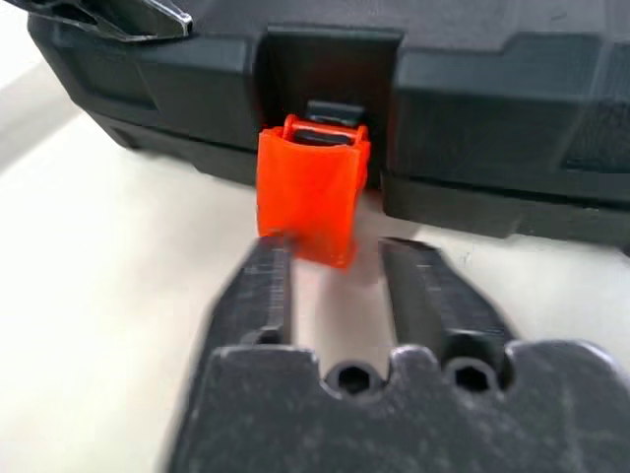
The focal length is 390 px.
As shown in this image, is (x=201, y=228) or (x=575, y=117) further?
(x=201, y=228)

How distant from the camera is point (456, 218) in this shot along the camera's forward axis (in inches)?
4.57

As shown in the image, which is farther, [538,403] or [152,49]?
[152,49]

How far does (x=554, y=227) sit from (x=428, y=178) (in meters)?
0.038

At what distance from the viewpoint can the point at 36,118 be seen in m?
0.207

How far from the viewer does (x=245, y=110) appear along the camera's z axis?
0.108 metres

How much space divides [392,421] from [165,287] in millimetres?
109

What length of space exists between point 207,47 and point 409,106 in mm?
56

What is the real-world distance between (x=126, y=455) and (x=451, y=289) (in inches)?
3.96

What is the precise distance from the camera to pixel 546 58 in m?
0.077

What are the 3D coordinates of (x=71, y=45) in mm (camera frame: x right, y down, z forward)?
(-75, -58, 120)

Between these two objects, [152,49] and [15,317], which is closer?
[152,49]

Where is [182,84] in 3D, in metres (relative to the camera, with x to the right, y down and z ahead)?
(-0.037, -0.042, 0.110)

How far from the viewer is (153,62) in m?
0.109

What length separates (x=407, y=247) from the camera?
9.8cm

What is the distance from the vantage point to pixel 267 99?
0.355 feet

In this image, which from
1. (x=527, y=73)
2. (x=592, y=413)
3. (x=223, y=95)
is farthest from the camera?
(x=223, y=95)

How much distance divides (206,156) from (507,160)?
3.77 inches

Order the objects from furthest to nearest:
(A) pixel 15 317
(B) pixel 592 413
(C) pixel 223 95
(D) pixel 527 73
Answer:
(A) pixel 15 317
(C) pixel 223 95
(D) pixel 527 73
(B) pixel 592 413

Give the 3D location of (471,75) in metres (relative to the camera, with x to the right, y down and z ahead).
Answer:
(0.033, -0.033, 0.081)

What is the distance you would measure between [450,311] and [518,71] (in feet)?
0.166

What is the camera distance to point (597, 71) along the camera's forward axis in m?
0.075

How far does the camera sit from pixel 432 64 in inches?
3.30
